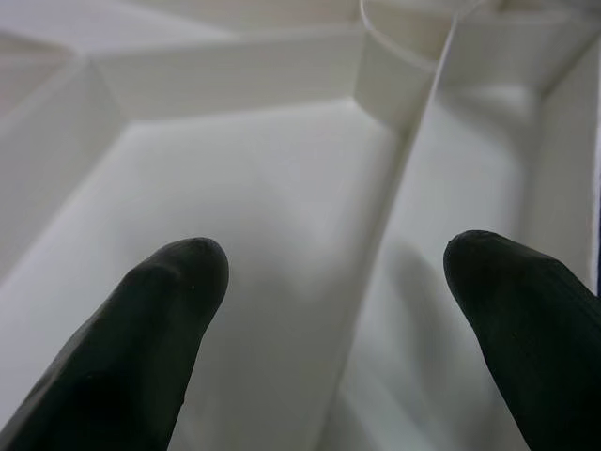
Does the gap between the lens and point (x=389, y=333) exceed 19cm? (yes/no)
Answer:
no
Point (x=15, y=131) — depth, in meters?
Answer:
0.129
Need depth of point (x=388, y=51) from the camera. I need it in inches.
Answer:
6.1
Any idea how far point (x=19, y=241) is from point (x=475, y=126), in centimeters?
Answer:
19.2
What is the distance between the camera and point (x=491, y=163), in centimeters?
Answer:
16.0
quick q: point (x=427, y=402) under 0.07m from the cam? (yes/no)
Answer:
no
